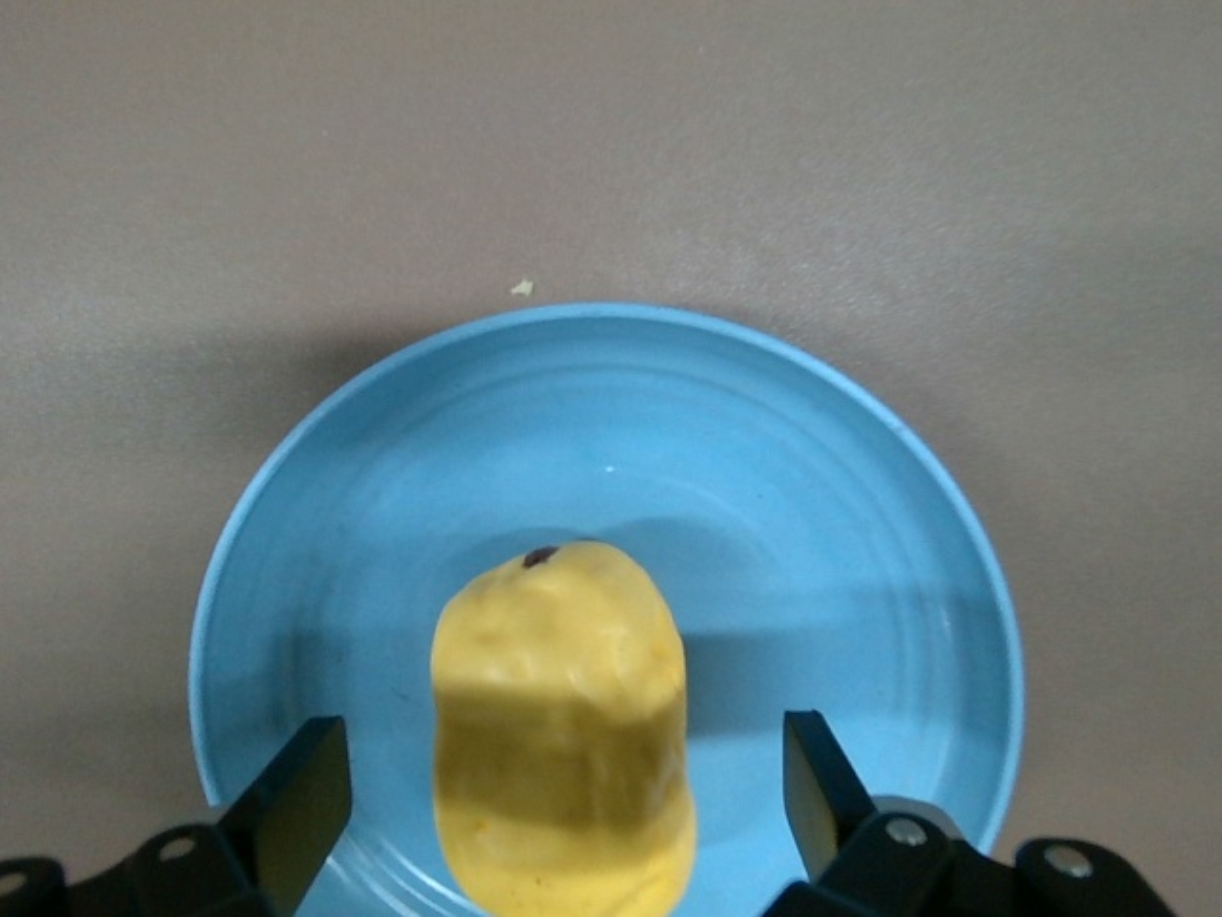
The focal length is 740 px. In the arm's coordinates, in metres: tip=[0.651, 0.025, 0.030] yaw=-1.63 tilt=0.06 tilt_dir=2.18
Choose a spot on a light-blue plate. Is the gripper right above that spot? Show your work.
Light-blue plate: pixel (821, 562)
Spot straight below the gripper: (567, 730)
Gap right in the image ≈ 0.061 m
Gap up in the image ≈ 0.032 m
Image right, in the arm's axes = (cos(yaw), sin(yaw)) = (cos(-1.63), sin(-1.63)) = (-0.059, -0.998)
Image up, in the arm's axes = (-sin(yaw), cos(yaw)) = (0.998, -0.059)
Move = gap right × image right + gap up × image up = 0.061 × (-0.059, -0.998) + 0.032 × (0.998, -0.059) = (0.028, -0.063) m
Goal = tip + move = (0.651, 0.025) + (0.028, -0.063) = (0.679, -0.038) m
Distance to move = √(0.028² + (-0.063)²) = 0.069 m
Lined up (within 0.02 m)? 0.069 ≥ 0.02, so no
